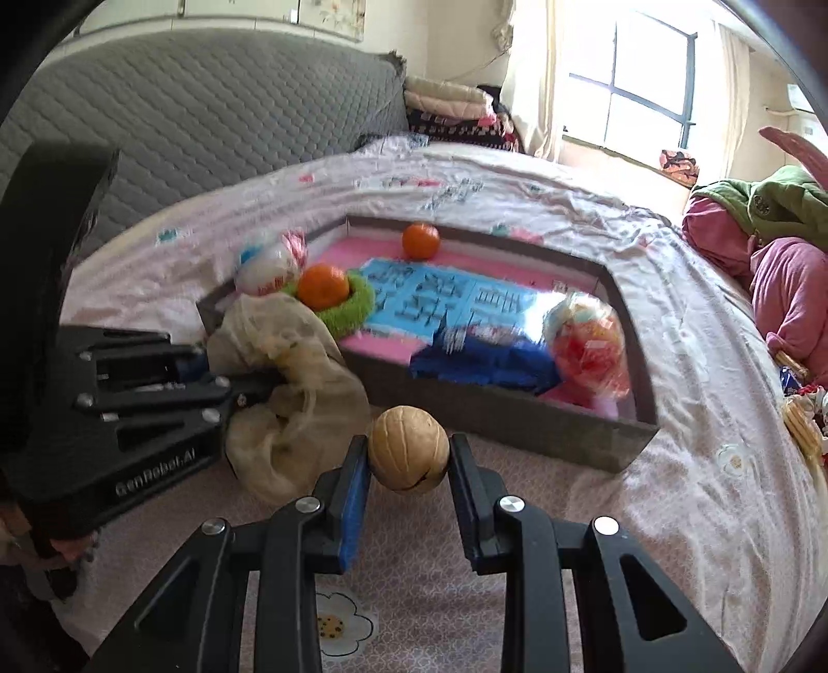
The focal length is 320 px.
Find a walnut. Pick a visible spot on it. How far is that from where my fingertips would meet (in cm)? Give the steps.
Where the fingertips would meet: pixel (413, 450), depth ≈ 12.9 cm
Walnut: pixel (408, 448), depth ≈ 10.2 cm
Ahead = object depth − fingertip depth = 10.2 − 12.9 = -2.7 cm
Right of the fingertips ≈ -0.2 cm
Down from the fingertips ≈ -0.8 cm
Straight-line distance = √(ahead² + right² + down²) = √((-2.7)² + (-0.2)² + (-0.8)²) = 2.8 cm
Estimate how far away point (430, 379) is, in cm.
14.4
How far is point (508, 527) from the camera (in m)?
0.071
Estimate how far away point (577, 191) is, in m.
0.625
